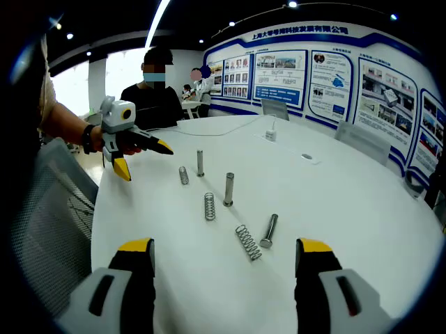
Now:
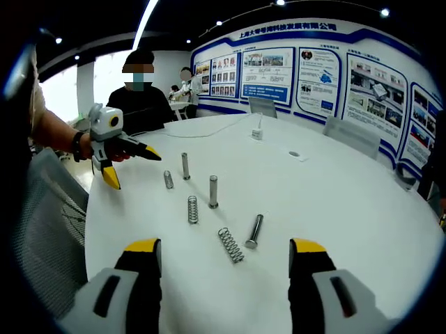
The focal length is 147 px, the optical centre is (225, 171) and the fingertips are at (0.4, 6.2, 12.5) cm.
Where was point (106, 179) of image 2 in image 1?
[116, 170]
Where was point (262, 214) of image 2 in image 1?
[277, 214]
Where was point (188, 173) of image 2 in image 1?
[202, 170]
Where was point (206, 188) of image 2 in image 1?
[221, 185]
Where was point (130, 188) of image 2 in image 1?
[142, 181]
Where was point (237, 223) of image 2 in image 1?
[250, 221]
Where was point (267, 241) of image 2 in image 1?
[281, 241]
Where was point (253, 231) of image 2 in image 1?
[268, 230]
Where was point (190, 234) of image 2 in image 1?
[205, 231]
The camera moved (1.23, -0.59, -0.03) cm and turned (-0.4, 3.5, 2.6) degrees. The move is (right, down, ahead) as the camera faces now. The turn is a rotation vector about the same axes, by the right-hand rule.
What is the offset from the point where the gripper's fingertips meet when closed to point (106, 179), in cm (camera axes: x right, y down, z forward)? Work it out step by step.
Same point in image 1: (116, 170)
Lens distortion: too large to triangulate
Depth by eye ≈ 19.2 cm
Right of the camera ≈ -20.7 cm
Down from the camera ≈ 1.3 cm
Offset = (right, down, depth) − fingertips = (-20.7, 1.3, 19.2) − (0.4, 6.2, 12.5) = (-21.1, -4.9, 6.7) cm
If I closed now, would that point be between the fingertips? no
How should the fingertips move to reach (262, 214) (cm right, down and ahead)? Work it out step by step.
Same point in image 1: (277, 214)
Lens distortion: small
With the camera's turn undone = (277, 214) rotated by (0.4, -3.5, -2.6) degrees = (269, 210)
Disparity in x = 269 − 262 = 7 px, too small to triangulate
Depth by eye ≈ 23.0 cm
Right of the camera ≈ 6.1 cm
Down from the camera ≈ 7.2 cm
Offset = (right, down, depth) − fingertips = (6.1, 7.2, 23.0) − (0.4, 6.2, 12.5) = (5.7, 1.0, 10.5) cm
If I closed now, would that point be between the fingertips? no
